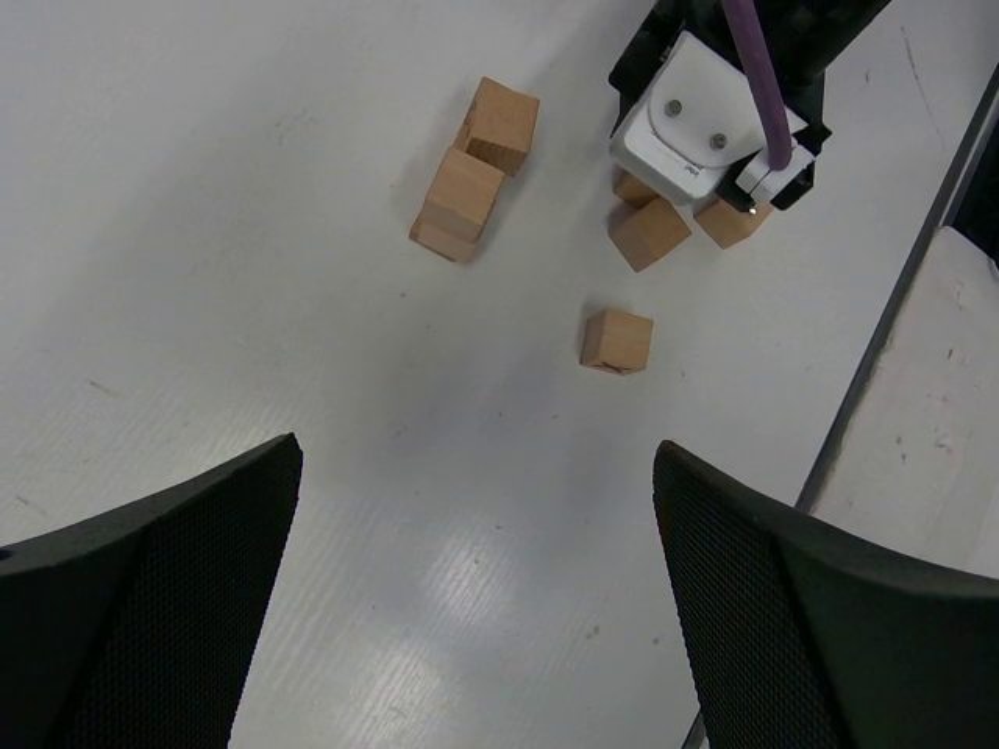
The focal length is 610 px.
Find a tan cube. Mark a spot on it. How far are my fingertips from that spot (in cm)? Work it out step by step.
Where the fingertips would meet: pixel (472, 451), depth ≈ 14.9 cm
Tan cube: pixel (497, 128), depth ≈ 29.3 cm
Forward = object depth - fingertip depth = 29.3 - 14.9 = 14.4 cm
Right of the fingertips ≈ 0.6 cm
Down from the fingertips ≈ -13.8 cm
Straight-line distance = √(forward² + right² + down²) = √(14.4² + 0.6² + (-13.8)²) = 20.0 cm
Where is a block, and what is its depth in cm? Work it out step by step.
Location: (618, 336)
Opposite edges: (584, 335), (648, 348)
Span in pixels = √((648 - 584)² + (348 - 335)²) = 65 px
Real span ≈ 3.8 cm
Distance = focal length · real span / span in pixels = 610 · 3.8 / 65 = 35.7 cm
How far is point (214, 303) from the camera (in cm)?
32.4
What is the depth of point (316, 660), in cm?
31.7
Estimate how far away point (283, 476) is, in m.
0.14
